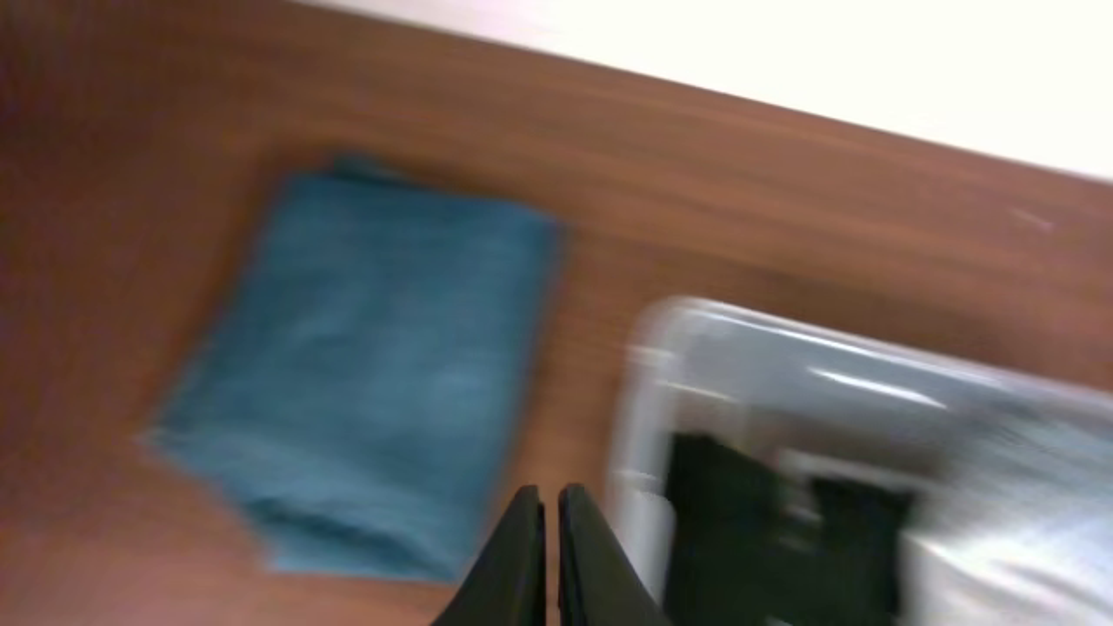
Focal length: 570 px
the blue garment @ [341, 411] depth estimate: 33.2 cm
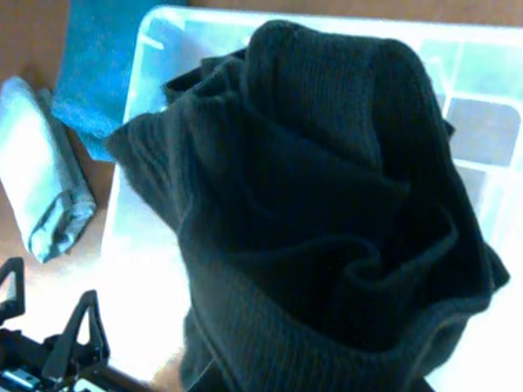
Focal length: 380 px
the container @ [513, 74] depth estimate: 32.2 cm
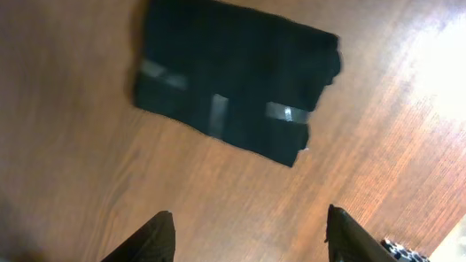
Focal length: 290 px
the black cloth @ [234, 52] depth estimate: 26.2 cm
